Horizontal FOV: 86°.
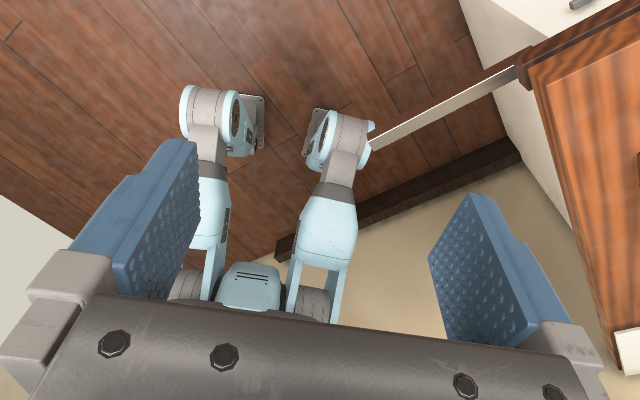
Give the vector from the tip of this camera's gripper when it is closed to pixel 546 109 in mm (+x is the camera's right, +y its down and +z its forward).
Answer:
(261, -108, 272)

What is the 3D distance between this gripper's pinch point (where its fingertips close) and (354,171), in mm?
723

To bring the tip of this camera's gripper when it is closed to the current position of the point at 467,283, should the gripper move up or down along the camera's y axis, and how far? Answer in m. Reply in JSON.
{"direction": "down", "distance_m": 0.025}

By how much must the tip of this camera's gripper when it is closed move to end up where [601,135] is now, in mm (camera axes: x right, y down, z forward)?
(325, -77, 271)

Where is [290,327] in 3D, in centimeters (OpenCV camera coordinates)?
(-0.5, 2.4, 6.4)

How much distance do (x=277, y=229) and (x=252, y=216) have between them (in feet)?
0.483

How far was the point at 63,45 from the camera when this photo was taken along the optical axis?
3.966 feet

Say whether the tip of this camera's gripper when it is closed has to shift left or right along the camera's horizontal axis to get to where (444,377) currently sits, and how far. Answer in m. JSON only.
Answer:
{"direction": "right", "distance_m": 0.020}

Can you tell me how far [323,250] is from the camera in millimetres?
791

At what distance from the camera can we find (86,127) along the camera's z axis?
1422 millimetres

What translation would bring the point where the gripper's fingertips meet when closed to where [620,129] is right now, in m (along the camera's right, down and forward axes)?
(0.342, -0.083, 0.265)

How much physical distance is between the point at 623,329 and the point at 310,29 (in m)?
1.131

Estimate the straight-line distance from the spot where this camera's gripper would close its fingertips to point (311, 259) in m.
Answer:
0.685

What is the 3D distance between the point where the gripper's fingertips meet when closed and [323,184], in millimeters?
705

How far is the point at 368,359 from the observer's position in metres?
0.063

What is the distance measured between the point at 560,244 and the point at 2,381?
391.3 centimetres

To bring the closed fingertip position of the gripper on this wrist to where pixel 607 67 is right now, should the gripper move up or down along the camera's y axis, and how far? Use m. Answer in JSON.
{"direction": "up", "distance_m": 0.137}

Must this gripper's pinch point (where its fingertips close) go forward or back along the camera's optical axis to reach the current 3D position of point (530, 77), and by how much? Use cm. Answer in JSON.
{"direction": "forward", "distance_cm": 27.4}

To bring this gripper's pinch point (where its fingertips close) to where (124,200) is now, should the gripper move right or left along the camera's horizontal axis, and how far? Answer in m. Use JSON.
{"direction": "left", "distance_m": 0.052}

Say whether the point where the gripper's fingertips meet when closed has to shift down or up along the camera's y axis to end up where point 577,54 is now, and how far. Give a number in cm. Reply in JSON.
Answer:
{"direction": "up", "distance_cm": 15.8}
